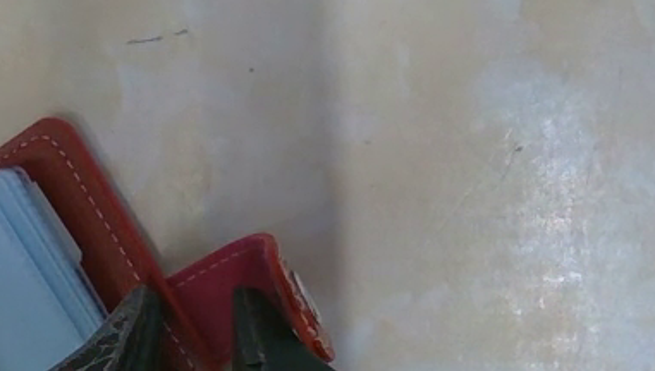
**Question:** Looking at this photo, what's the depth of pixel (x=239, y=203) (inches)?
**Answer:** Close to 5.9 inches.

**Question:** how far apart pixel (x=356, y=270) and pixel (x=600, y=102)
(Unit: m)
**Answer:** Looks like 0.055 meters.

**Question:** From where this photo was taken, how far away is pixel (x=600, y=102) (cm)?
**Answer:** Somewhere near 14.5 centimeters.

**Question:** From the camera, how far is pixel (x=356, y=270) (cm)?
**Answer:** Depth: 15.2 centimeters.

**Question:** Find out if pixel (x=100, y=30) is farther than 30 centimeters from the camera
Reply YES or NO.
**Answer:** NO.

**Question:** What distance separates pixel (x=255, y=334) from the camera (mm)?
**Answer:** Somewhere near 115 millimeters.

